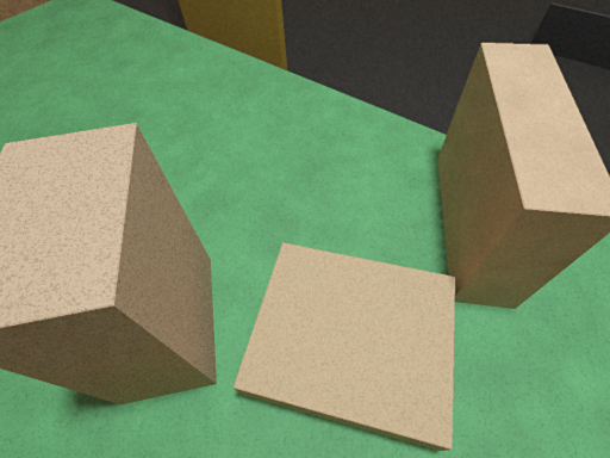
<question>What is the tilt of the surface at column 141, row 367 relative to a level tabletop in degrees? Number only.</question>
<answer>90</answer>
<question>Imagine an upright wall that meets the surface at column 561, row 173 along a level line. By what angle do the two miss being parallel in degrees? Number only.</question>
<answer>90</answer>
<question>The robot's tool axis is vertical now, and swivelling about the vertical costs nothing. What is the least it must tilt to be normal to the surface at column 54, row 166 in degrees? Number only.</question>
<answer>0</answer>
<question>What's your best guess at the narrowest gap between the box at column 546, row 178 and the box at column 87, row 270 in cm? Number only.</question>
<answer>27.3</answer>
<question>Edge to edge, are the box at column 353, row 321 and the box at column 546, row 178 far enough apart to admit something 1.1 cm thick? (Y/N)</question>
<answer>N</answer>
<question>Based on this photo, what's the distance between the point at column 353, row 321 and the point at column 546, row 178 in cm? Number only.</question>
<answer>21.0</answer>
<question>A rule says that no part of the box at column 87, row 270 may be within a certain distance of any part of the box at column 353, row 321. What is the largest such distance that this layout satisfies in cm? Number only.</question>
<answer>2.8</answer>
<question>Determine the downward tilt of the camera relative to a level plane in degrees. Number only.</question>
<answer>56</answer>
